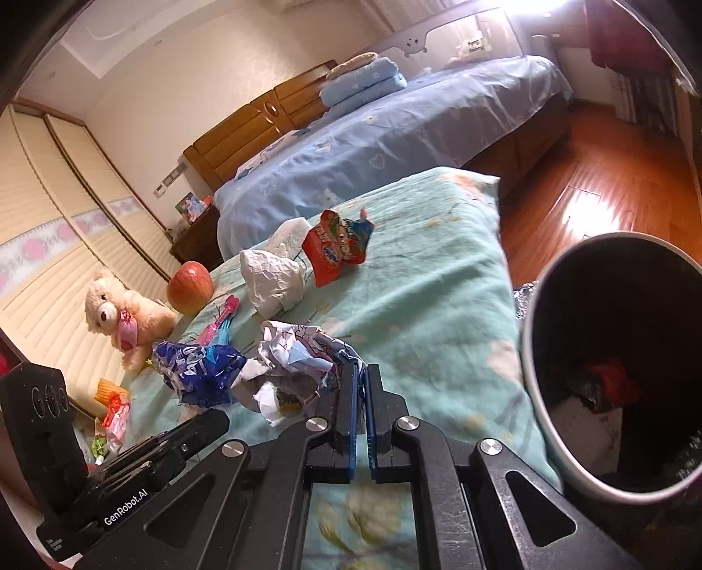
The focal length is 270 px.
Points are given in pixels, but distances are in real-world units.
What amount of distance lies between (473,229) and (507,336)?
0.106 metres

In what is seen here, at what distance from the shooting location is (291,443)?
70 mm

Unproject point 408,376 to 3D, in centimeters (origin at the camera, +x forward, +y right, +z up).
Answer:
(15.4, 3.0, -4.4)

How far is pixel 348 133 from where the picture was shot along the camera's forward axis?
56.0 centimetres

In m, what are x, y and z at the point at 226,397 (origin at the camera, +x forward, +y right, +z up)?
(0.147, -0.081, -0.060)

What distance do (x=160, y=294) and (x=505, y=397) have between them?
5.904ft

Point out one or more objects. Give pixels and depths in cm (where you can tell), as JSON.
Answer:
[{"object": "part-filled bin", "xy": [614, 364]}, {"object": "crumpled paper", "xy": [299, 355], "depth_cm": 12.6}, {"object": "bed", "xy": [430, 307], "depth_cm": 17.6}]

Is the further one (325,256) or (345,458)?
(325,256)

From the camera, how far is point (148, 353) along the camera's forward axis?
44.6 centimetres

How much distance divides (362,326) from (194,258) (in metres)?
2.236

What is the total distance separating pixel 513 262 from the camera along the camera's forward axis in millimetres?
737

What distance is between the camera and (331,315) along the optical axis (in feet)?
0.741

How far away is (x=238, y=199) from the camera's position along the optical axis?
573mm

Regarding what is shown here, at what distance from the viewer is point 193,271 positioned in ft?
1.283

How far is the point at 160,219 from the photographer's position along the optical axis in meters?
1.916

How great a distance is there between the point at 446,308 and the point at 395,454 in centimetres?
11.4

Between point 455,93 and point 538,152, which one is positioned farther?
point 538,152

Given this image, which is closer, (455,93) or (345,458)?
(345,458)
